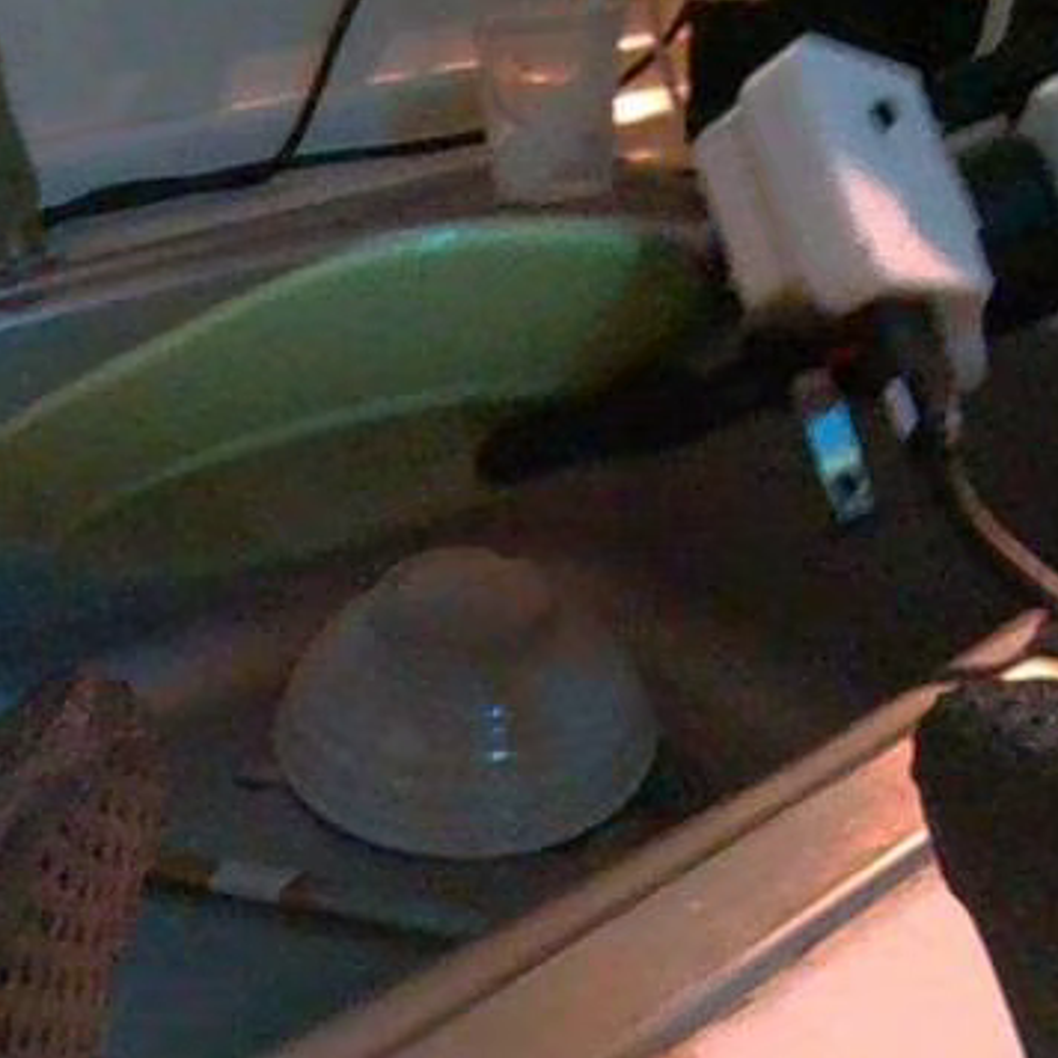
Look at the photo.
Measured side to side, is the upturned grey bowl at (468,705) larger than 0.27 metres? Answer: no
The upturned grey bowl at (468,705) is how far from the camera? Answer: The depth of the upturned grey bowl at (468,705) is 0.457 metres.
